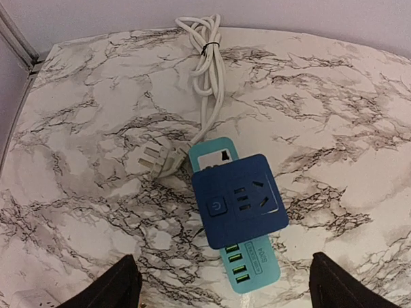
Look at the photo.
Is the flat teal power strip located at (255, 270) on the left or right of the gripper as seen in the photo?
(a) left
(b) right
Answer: (b) right
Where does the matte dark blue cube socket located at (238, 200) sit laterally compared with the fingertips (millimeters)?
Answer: 10 millimeters to the right
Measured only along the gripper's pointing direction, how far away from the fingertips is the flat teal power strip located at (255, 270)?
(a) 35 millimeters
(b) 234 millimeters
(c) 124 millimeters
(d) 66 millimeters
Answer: (d) 66 millimeters
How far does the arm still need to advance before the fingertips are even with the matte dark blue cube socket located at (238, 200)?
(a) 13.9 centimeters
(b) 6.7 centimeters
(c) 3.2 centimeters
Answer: (b) 6.7 centimeters
